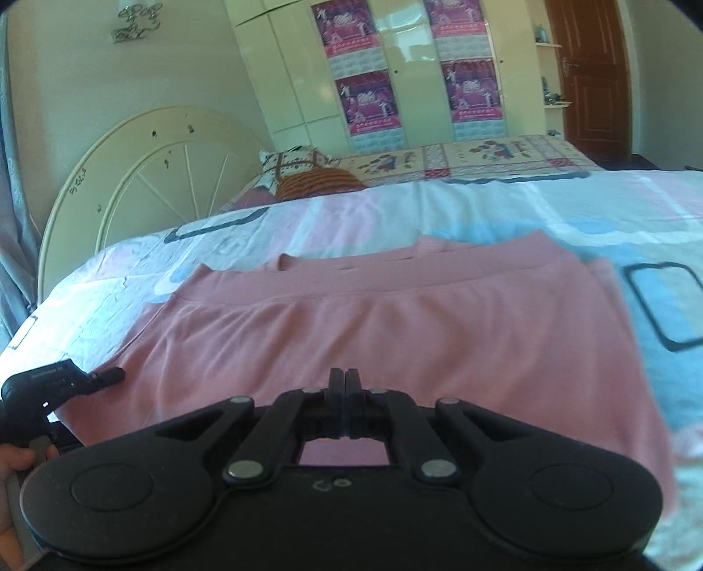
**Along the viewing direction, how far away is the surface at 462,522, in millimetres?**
Looks like 42 mm.

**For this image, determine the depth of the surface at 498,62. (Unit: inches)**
I'd estimate 64.5 in.

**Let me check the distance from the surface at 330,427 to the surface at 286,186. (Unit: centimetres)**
It's about 138.1 cm.

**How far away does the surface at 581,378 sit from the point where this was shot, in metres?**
Depth: 0.170 m.

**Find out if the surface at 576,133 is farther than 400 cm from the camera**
no

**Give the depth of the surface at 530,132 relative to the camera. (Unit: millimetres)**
Depth: 1910 mm.

